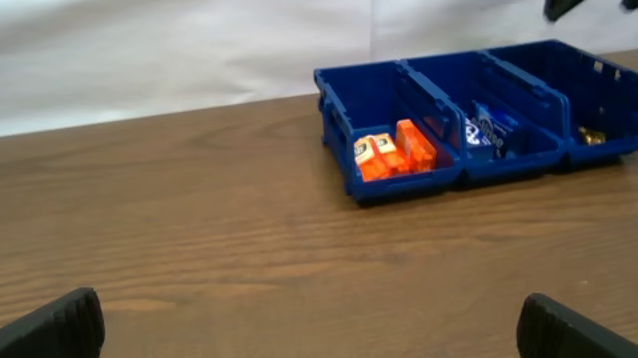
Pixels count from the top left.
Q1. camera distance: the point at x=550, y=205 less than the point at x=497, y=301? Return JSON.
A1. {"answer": false}

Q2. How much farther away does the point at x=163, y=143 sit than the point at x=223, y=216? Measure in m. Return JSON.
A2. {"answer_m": 0.124}

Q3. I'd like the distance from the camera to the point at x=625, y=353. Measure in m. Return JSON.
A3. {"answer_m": 0.071}

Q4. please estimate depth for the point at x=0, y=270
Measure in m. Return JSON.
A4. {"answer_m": 0.353}

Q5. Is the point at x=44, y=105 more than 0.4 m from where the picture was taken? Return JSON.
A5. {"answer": true}

